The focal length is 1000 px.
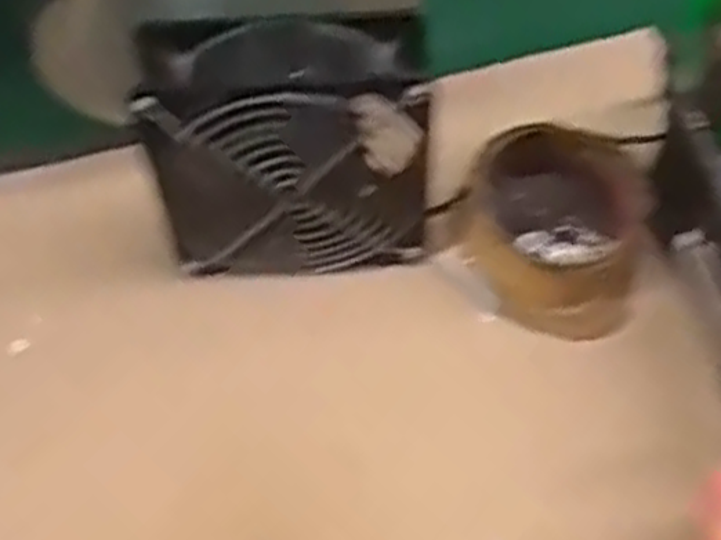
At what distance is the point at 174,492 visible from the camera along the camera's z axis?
43.7 cm

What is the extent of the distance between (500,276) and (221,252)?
0.428 ft

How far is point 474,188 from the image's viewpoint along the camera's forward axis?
48.4 cm

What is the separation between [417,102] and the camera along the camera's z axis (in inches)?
15.72

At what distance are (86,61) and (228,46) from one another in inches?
2.81

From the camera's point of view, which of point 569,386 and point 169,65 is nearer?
point 169,65

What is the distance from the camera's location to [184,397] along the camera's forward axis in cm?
45.8

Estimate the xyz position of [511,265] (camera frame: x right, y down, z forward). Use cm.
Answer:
(7.2, -0.2, 47.6)

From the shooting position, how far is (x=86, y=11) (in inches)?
16.40

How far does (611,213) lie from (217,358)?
20.4 centimetres

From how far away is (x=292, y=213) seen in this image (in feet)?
1.474

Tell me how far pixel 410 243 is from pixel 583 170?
0.301 feet

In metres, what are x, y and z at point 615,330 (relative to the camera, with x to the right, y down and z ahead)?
(0.120, 0.029, 0.467)

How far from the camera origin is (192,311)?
47.4 cm

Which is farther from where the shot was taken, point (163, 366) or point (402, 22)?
point (163, 366)

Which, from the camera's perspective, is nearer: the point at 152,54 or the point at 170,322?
the point at 152,54

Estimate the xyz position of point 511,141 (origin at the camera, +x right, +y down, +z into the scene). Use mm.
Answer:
(71, -60, 477)

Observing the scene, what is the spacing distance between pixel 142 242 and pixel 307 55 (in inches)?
5.35

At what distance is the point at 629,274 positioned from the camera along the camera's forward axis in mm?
468

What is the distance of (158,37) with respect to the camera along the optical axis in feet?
1.353

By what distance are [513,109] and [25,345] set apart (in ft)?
0.896
